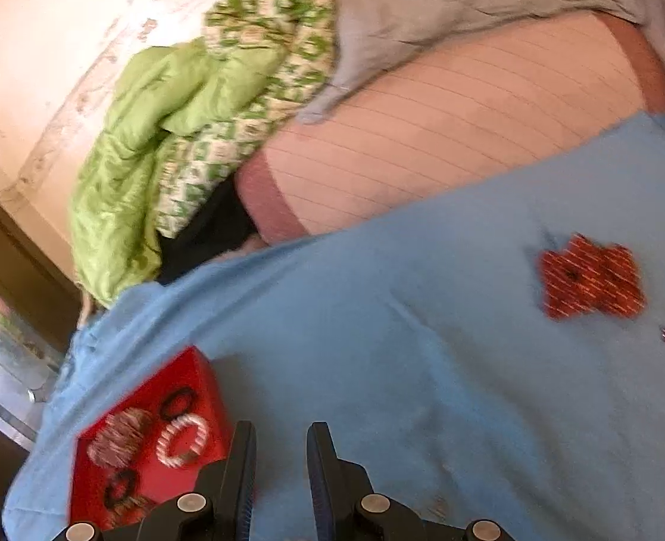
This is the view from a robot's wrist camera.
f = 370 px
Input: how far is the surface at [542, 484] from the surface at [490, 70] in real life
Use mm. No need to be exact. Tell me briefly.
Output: Just about 506 mm.
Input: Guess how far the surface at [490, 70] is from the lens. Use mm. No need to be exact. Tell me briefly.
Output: About 438 mm from the camera.
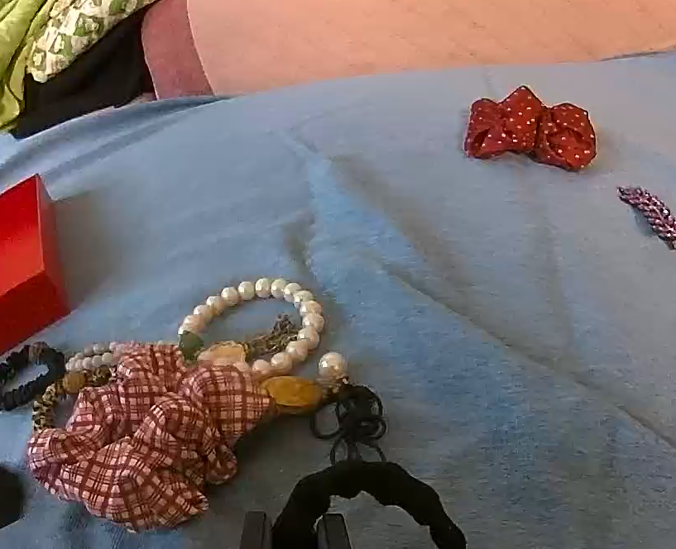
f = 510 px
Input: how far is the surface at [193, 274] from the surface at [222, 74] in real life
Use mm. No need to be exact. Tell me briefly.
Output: Just about 428 mm.
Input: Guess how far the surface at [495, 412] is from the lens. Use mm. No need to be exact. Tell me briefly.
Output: About 174 mm from the camera.
